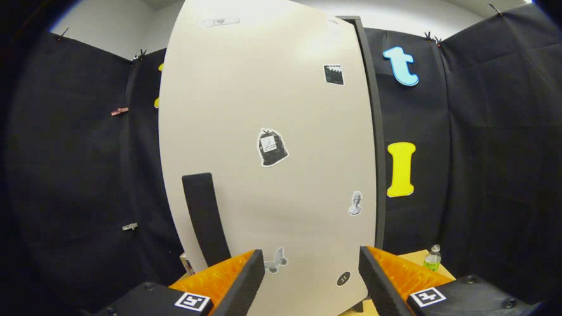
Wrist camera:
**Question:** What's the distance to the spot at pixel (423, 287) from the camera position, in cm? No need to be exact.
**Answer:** about 7cm

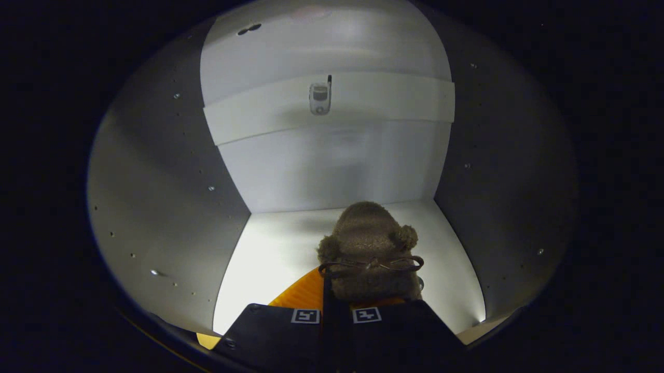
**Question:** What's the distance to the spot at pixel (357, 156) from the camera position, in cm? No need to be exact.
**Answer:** about 22cm

